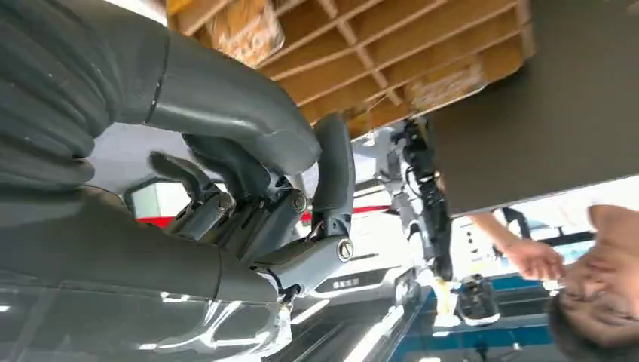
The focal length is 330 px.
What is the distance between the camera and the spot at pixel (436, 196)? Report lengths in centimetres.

Around 199.7 cm.

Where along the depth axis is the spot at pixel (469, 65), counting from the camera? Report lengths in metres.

0.236 m from the camera.

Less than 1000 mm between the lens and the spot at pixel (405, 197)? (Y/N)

N

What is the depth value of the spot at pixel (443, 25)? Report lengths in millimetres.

225 mm from the camera.

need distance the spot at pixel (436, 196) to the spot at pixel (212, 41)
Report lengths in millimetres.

~1936 mm

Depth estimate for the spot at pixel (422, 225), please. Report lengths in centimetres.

It's 198.7 cm away.

